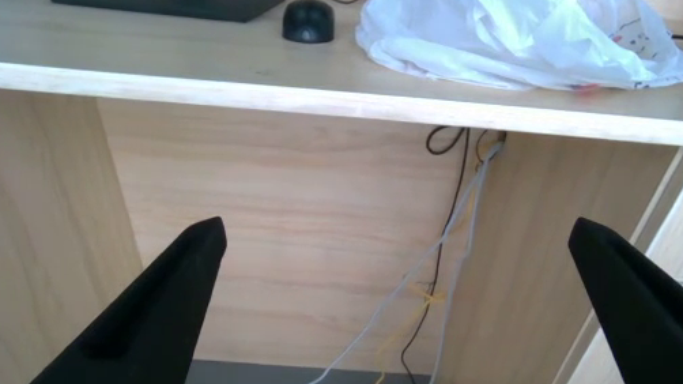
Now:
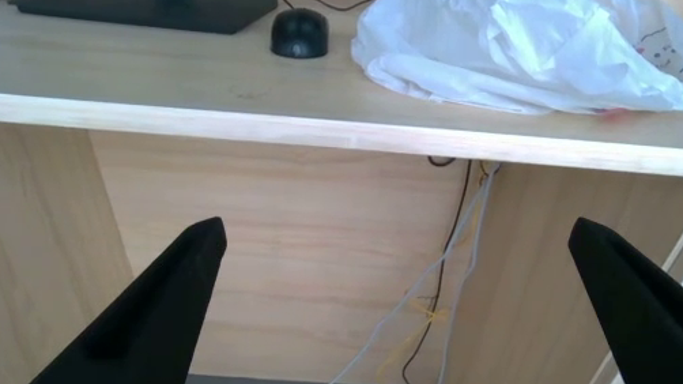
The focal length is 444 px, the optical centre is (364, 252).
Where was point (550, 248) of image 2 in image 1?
[539, 225]
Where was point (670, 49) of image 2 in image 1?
[644, 37]
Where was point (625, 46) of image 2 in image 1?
[590, 25]
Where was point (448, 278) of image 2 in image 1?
[445, 263]
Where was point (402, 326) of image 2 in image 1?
[400, 311]
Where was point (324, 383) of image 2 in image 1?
[323, 368]
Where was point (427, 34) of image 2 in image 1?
[423, 19]
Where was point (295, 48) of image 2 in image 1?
[305, 33]
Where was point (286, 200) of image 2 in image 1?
[290, 187]
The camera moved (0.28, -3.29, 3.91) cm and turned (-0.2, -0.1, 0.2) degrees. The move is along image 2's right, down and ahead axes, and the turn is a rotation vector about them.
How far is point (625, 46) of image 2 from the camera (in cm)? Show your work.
Same point in image 1: (590, 25)
Lens distortion: small
With the camera's turn undone = (590, 25) rotated by (0.2, 0.1, -0.2) degrees = (591, 22)
Disparity in x = 591 - 625 = -34 px
Pixels from centre = 591 - 364 = 227 px
Depth = (focal length × move right - pixels from centre × move ahead) / disparity = (444 × 0.28 - 227 × 3.91) / (-34) = (124.32 - 887.57) / (-34) = -763.25 / (-34) = 22.4 cm
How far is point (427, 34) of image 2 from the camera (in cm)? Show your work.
Same point in image 1: (423, 19)
Lens distortion: small
With the camera's turn undone = (423, 19) rotated by (0.2, 0.1, -0.2) degrees = (423, 17)
Disparity in y = 17 - 34 = -17 px
Pixels from centre = 17 - 252 = -235 px
Depth = (focal length × move down - pixels from centre × move ahead) / disparity = (444 × (-3.29) - (-235) × 3.91) / (-17) = (-1460.76 - (-918.85)) / (-17) = -541.91 / (-17) = 31.9 cm
